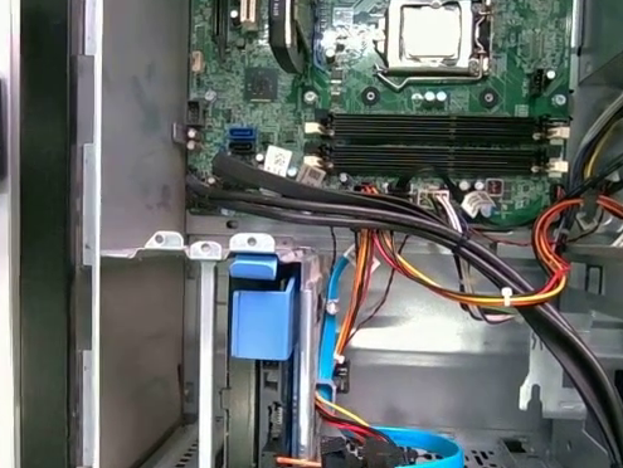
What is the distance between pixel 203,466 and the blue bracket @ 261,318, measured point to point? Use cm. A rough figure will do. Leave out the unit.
7
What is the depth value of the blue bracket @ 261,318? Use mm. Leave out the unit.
187
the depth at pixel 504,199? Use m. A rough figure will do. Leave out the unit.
0.31
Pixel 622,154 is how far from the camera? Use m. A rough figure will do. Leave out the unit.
0.29
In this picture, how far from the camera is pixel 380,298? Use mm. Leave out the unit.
338
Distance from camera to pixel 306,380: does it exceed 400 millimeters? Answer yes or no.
no
